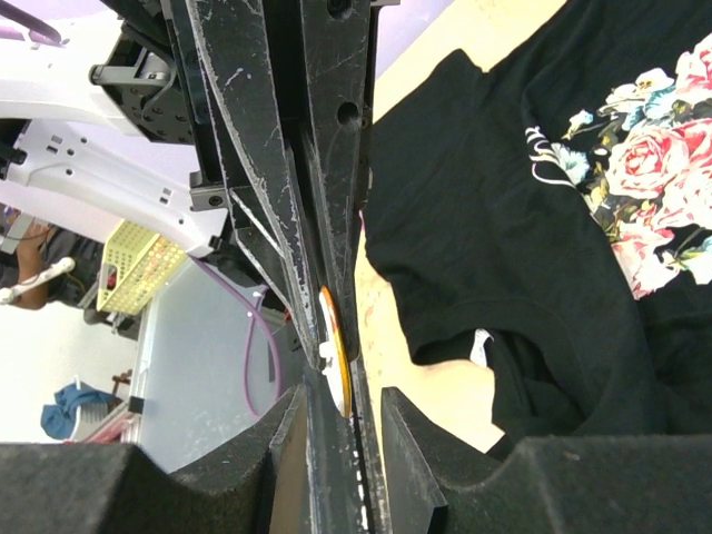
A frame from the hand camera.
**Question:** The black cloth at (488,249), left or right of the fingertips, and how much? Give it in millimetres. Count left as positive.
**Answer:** -125

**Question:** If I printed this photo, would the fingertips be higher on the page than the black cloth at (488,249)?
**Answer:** no

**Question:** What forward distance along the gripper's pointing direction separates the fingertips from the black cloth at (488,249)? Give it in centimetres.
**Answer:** 24

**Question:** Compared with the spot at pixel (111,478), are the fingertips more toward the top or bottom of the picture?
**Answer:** top

